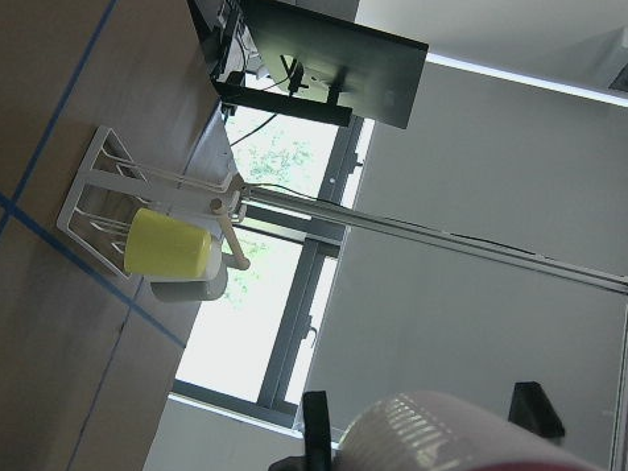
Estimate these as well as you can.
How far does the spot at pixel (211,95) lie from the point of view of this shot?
Approximately 1.064 meters
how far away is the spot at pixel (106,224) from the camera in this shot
Approximately 0.716 meters
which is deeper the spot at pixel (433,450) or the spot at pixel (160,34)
The spot at pixel (160,34)
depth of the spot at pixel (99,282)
Approximately 0.821 meters
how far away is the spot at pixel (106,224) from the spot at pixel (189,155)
Approximately 0.343 meters
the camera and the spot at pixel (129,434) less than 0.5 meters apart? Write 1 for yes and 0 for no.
0
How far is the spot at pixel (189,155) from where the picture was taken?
Approximately 1.034 meters
